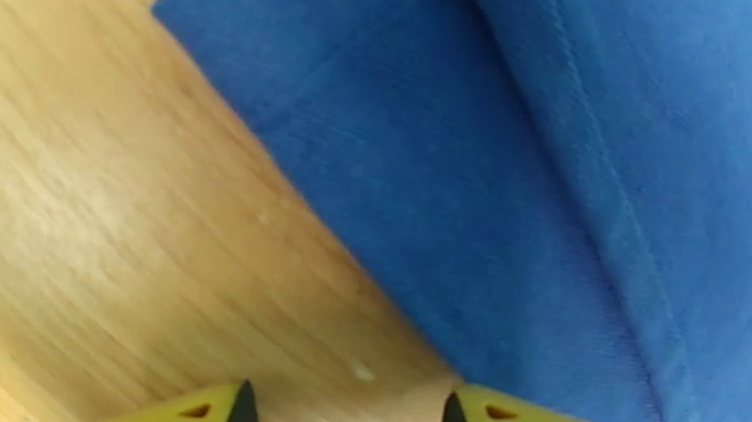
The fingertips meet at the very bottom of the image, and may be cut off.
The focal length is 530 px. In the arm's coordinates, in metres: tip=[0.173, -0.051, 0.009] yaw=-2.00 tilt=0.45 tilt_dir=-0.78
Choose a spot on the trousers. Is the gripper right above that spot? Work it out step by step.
Trousers: at (635, 79)
Going straight down, the gripper lands at: (363, 398)
Gap right in the image ≈ 0.058 m
Gap up in the image ≈ 0.064 m
Image right, in the arm's axes = (cos(yaw), sin(yaw)) = (cos(-2.00), sin(-2.00)) = (-0.416, -0.909)
Image up, in the arm's axes = (-sin(yaw), cos(yaw)) = (0.909, -0.416)
Move = gap right * image right + gap up * image up = 0.058 * (-0.416, -0.909) + 0.064 * (0.909, -0.416) = (0.034, -0.079) m
Goal = tip + move = (0.173, -0.051) + (0.034, -0.079) = (0.207, -0.130) m
Length of the move = sqrt(0.034^2 + (-0.079)^2) = 0.086 m
Lined up (within 0.02 m)? 0.086 >= 0.02, so no
